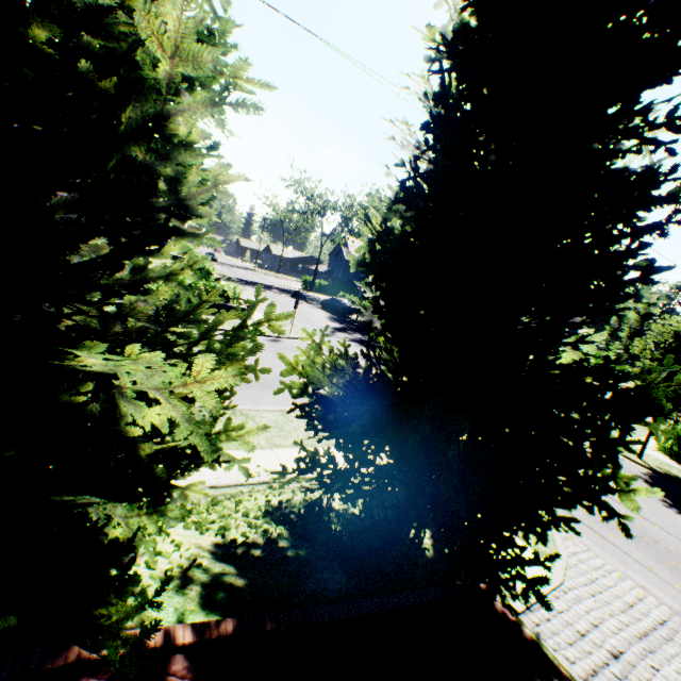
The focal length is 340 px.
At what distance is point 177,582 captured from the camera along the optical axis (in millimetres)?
3664

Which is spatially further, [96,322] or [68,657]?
[96,322]

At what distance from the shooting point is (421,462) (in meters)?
4.44

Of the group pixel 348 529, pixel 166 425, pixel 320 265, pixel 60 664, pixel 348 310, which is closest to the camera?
pixel 166 425

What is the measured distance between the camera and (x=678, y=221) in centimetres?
309

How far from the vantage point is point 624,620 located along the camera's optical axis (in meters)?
5.63

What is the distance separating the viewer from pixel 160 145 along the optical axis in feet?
10.3

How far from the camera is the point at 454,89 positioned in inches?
196

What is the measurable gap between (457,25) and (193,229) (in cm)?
429

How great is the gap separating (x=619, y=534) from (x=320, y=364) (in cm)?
861

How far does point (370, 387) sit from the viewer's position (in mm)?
3637

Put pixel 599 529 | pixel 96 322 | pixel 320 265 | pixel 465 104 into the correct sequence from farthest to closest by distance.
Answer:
pixel 320 265
pixel 599 529
pixel 465 104
pixel 96 322

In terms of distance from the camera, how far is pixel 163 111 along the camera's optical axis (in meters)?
1.97

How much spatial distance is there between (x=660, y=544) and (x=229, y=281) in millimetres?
38846

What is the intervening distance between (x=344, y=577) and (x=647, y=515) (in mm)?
10060

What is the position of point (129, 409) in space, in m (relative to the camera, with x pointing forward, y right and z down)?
(2.36, -1.46, 0.48)

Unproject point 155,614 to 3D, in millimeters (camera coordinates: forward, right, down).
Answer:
(3262, -1768, 2625)

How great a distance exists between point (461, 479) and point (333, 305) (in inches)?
1269

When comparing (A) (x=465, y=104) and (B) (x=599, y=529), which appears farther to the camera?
(B) (x=599, y=529)

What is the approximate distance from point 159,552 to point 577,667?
577 cm

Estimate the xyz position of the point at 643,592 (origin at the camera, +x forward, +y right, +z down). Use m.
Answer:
(6.45, 5.73, 4.76)

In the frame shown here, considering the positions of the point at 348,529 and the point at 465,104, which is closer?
the point at 465,104

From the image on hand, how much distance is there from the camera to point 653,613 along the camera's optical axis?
5973mm
